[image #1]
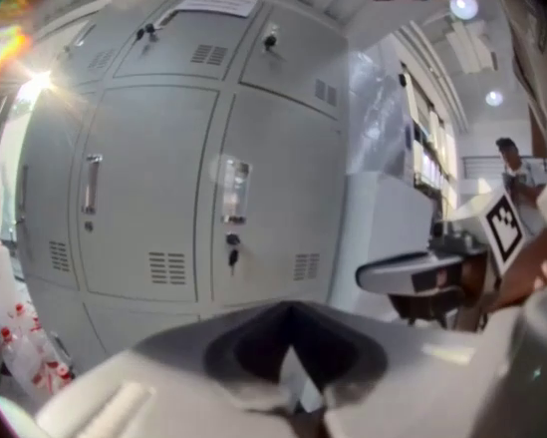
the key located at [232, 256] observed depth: 23 centimeters
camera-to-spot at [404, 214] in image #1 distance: 37 centimeters
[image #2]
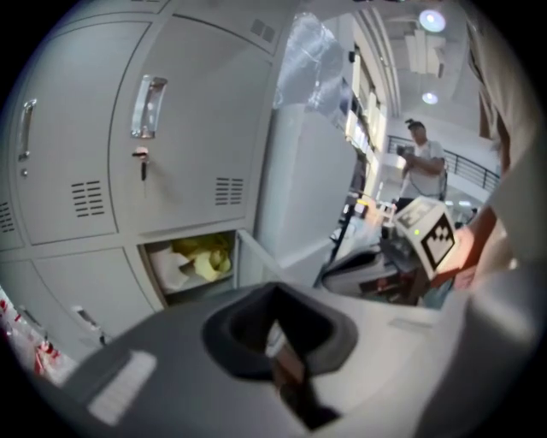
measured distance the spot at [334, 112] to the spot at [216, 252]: 84 centimeters
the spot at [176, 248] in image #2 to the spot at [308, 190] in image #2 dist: 49 centimeters
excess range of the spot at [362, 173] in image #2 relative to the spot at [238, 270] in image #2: 119 centimeters
